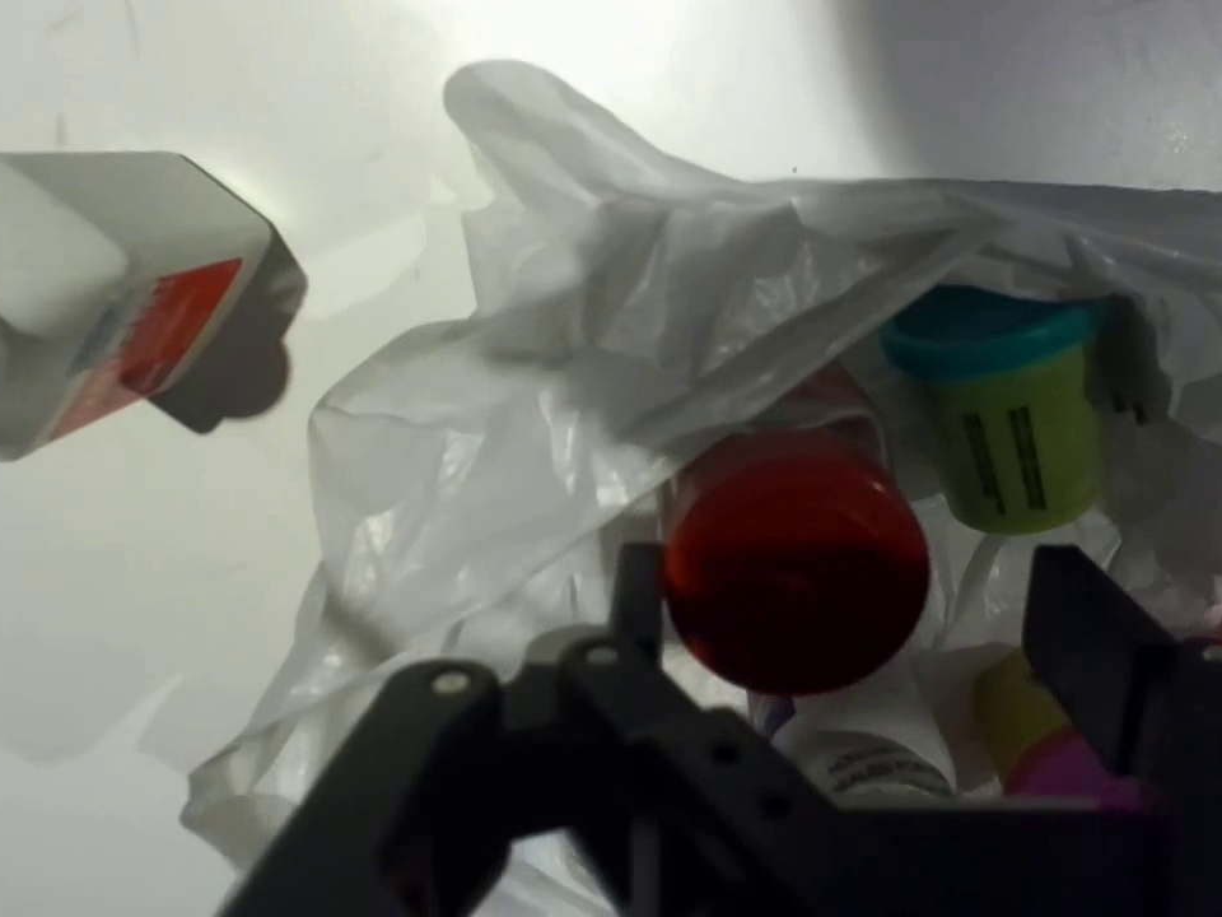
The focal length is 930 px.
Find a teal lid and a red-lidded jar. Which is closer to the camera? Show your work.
Teal lid: pixel (994, 341), depth ≈ 20.0 cm
Red-lidded jar: pixel (797, 568), depth ≈ 14.6 cm
Depths: 14.6 < 20.0
Answer: red-lidded jar
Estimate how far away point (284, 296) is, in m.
0.246
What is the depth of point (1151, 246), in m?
0.171
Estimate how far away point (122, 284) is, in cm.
17.7
